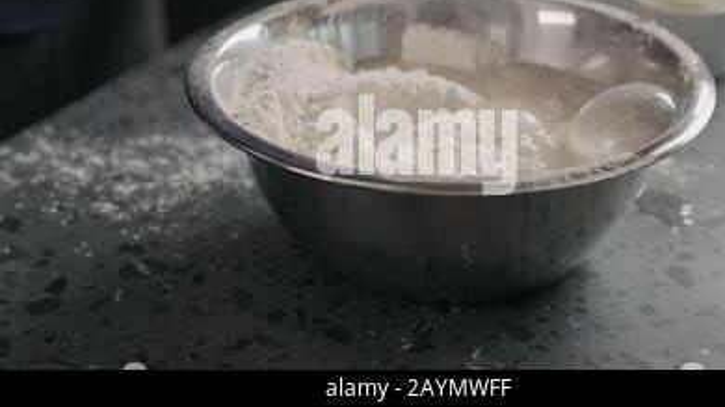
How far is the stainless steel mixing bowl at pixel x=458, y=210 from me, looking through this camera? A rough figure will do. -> 72 cm
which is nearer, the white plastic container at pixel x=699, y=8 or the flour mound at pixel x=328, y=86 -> the flour mound
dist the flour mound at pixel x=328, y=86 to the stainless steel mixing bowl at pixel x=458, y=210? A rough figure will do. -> 14 cm
